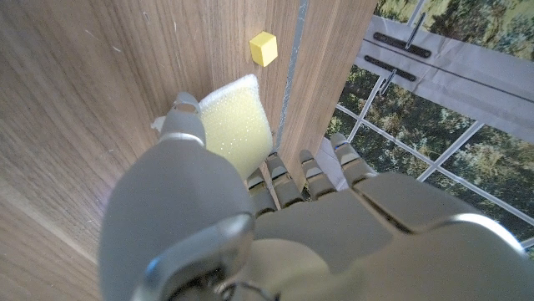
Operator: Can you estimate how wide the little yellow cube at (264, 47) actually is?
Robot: 3.5 centimetres
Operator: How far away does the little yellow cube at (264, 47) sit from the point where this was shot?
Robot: 22.9 centimetres
